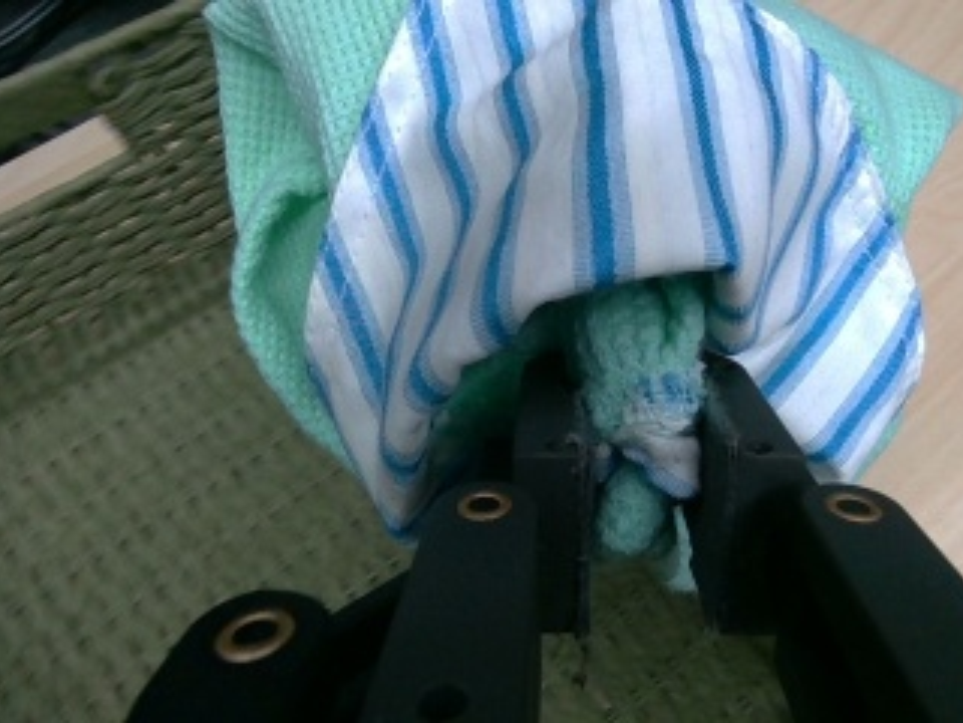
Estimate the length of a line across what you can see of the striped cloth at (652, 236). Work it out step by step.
Real size ≈ 8.2 cm
Edges: (314, 275), (885, 210)
Apparent size = sqrt((885 - 314)^2 + (275 - 210)^2) = 575 px
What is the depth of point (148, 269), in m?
0.319
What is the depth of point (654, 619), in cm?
26.3
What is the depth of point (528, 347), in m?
0.101
